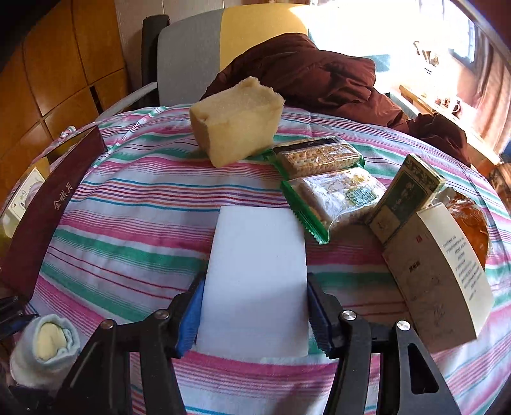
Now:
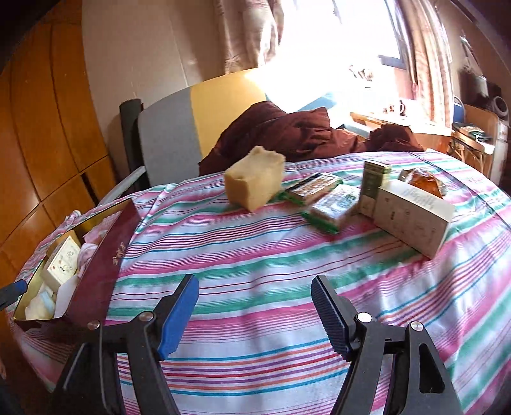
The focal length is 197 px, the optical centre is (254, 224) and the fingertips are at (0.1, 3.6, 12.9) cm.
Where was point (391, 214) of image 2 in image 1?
[413, 263]
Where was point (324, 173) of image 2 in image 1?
[343, 140]
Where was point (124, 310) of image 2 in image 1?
[50, 269]
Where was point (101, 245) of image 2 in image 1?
[45, 183]
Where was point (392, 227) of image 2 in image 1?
[404, 280]
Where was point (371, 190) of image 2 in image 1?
[402, 205]
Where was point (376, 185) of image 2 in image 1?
[412, 203]
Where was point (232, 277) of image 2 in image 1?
[144, 269]
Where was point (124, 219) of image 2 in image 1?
[81, 151]
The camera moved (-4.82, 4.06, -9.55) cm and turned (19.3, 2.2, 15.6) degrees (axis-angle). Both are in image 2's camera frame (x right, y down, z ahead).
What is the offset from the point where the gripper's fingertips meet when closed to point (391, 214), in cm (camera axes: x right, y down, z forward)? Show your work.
Same point in image 1: (413, 263)
Lens distortion: noticeable, but triangulation still works here
Without the rotation = (413, 263) rotated by (-19.3, -2.2, -15.6) degrees = (429, 287)
Parallax in y = 287 − 214 = 73 px
Pixels from centre = 287 − 224 = 63 px
Depth = (focal length × move down − pixels from centre × move ahead) ÷ parallax = (197 × 4.06 − 63 × (-9.55)) ÷ 73 = (799.82 − (-601.65)) ÷ 73 = 1401.47 ÷ 73 = 19.2 cm
Right of the camera ≈ 16.1 cm
Down from the camera ≈ -1.2 cm
Offset = (right, down, depth) − fingertips = (16.1, -1.2, 19.2) − (0.1, 3.6, 12.9) = (16.0, -4.8, 6.3) cm
Is that point where the fingertips would close? no
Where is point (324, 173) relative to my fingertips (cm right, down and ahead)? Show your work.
Same point in image 1: (343, 140)
Lens distortion: too large to triangulate
Estimated depth ≈ 33.0 cm
Right of the camera ≈ 12.6 cm
Down from the camera ≈ -9.2 cm
Offset = (right, down, depth) − fingertips = (12.6, -9.2, 33.0) − (0.1, 3.6, 12.9) = (12.5, -12.8, 20.1) cm
Is that point where the fingertips would close? no
